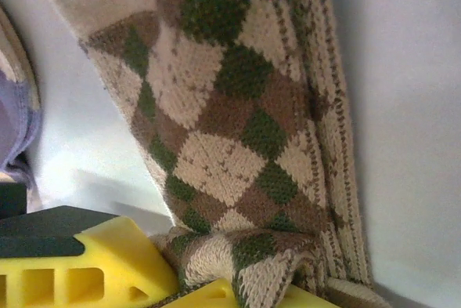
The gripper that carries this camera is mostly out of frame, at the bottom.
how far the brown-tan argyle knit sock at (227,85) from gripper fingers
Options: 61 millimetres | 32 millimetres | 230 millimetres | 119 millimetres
61 millimetres
